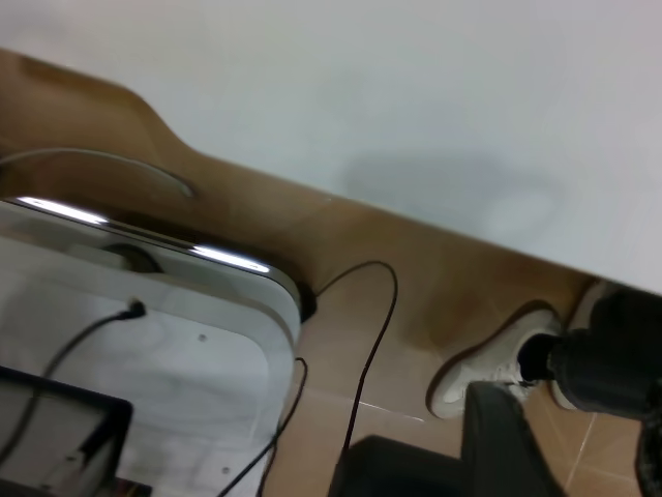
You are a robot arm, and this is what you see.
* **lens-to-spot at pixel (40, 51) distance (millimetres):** 386
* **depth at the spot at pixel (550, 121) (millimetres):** 393
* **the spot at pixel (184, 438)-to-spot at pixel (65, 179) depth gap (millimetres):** 500
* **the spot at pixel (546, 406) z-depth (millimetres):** 1287
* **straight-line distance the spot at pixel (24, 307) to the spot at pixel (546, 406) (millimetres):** 1017
